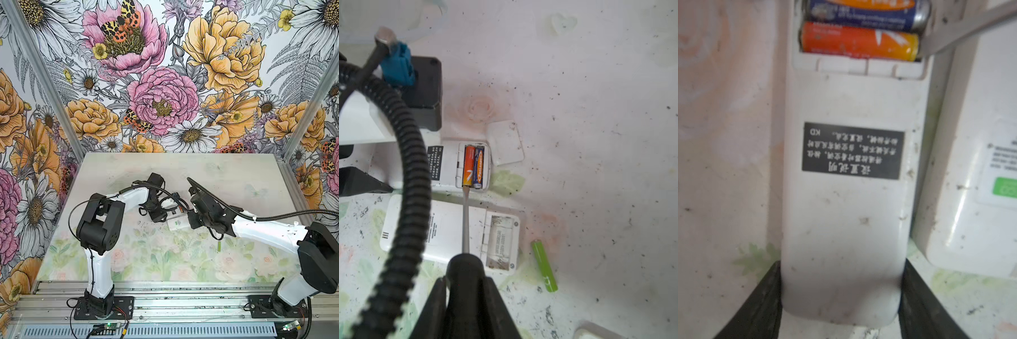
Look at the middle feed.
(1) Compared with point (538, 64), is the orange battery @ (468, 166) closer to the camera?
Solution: yes
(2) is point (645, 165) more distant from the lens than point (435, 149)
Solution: yes
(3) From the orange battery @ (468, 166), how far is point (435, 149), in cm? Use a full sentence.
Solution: The Euclidean distance from the orange battery @ (468, 166) to point (435, 149) measures 4.1 cm.
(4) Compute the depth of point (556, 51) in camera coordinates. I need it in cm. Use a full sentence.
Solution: The depth of point (556, 51) is 27.2 cm.
